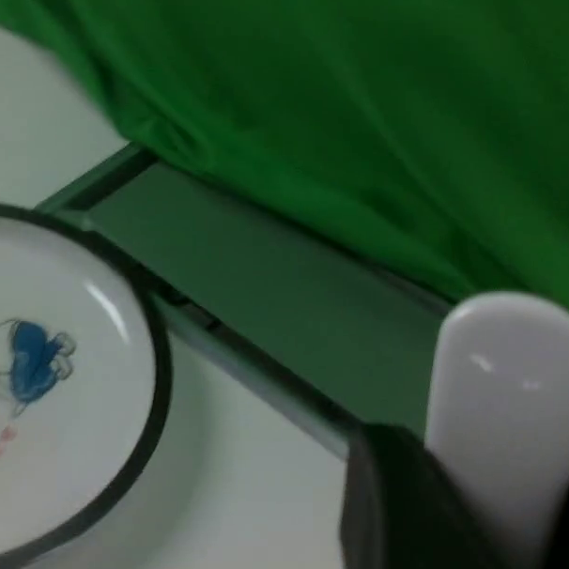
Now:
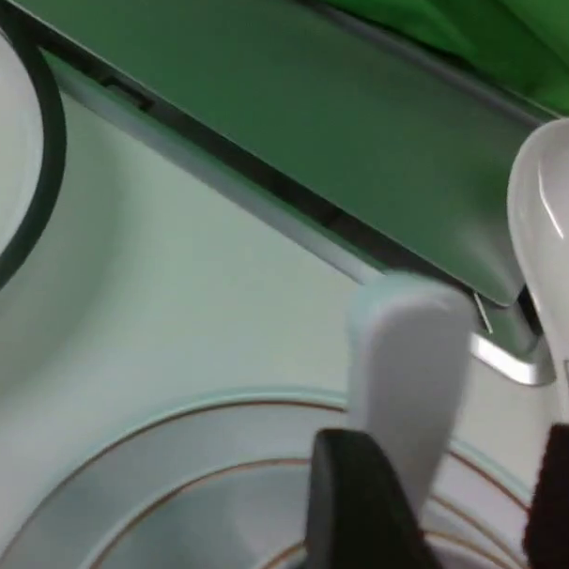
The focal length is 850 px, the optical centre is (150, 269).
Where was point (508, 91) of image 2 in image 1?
hidden
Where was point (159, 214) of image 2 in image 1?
[240, 436]
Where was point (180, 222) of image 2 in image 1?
[257, 444]
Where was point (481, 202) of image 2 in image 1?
hidden
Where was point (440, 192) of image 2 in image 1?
hidden
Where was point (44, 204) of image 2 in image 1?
[155, 430]
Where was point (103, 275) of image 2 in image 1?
[195, 487]
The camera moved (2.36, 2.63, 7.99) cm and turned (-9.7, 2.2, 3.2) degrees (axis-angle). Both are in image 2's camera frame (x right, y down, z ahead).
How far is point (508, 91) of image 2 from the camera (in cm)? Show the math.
In image 1: hidden, so can't triangulate
Estimated depth ~ 33.5 cm
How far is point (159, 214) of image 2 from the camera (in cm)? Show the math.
In image 1: (240, 436)
Lens distortion: small
Without the rotation = (240, 436) rotated by (9.7, -2.2, -3.2) degrees = (211, 286)
Shift in y = 286 - 214 = 72 px
Pixels from centre = 286 - 269 = 17 px
Depth = (focal length * move down - pixels from centre * move ahead) / shift = (850 * 2.63 - 17 * 7.99) / 72 = (2235.5 - 135.83) / 72 = 2099.67 / 72 = 29.2 cm
